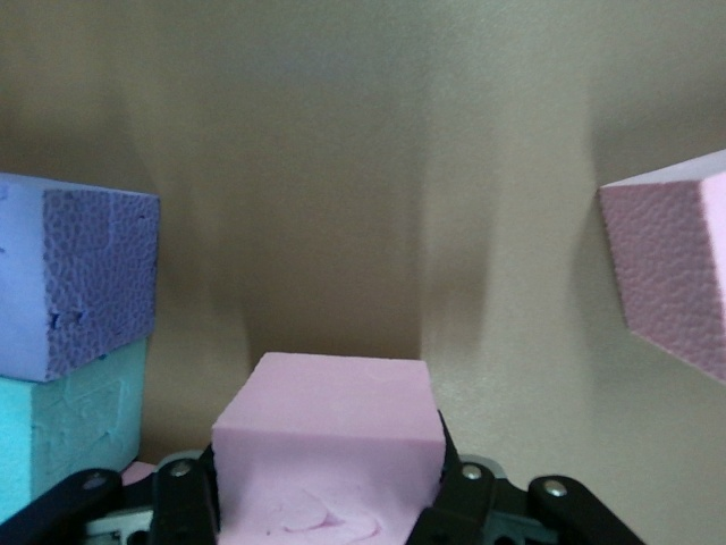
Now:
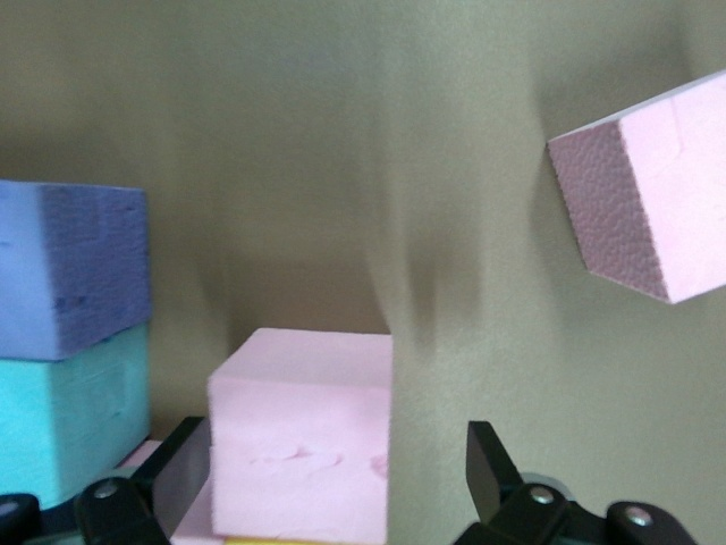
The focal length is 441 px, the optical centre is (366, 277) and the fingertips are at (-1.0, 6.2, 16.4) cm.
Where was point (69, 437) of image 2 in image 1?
[50, 464]
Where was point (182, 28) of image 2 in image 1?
[218, 30]
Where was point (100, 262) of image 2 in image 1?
[103, 274]
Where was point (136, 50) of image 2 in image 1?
[168, 49]
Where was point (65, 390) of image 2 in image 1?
[50, 412]
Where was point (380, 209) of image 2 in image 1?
[410, 242]
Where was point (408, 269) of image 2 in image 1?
[434, 309]
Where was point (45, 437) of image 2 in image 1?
[23, 464]
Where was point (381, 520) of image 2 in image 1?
out of view
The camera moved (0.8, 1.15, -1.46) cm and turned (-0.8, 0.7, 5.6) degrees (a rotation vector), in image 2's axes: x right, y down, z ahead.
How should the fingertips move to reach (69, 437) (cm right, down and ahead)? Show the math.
Same point in image 1: (50, 464)
Lens distortion: small
With the camera's turn undone = (50, 464) rotated by (0.8, -0.7, -5.6) degrees = (63, 489)
Parallax in y = 489 − 437 = 52 px
Pixels from centre = 489 − 277 = 212 px
Depth = (focal length × move down − pixels from centre × move ahead) / parallax = (441 × 1.15 − 212 × (-1.46)) / 52 = (507.15 − (-309.52)) / 52 = 816.67 / 52 = 15.7 cm
Right of the camera ≈ -10.7 cm
Down from the camera ≈ 5.8 cm
Offset = (right, down, depth) − fingertips = (-10.7, 5.8, 15.7) − (-1.0, 6.2, 16.4) = (-9.7, -0.4, -0.7) cm
Would the fingertips close on that exact spot? no
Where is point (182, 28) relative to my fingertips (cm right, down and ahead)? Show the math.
Same point in image 1: (218, 30)
Lens distortion: small
With the camera's turn undone = (218, 30) rotated by (0.8, -0.7, -5.6) degrees = (187, 37)
Parallax in y = 37 − 28 = 9 px, too small to triangulate
Depth by eye ≈ 18.2 cm
Right of the camera ≈ -7.7 cm
Down from the camera ≈ -10.4 cm
Offset = (right, down, depth) − fingertips = (-7.7, -10.4, 18.2) − (-1.0, 6.2, 16.4) = (-6.7, -16.6, 1.8) cm
Would the fingertips close on that exact spot? no
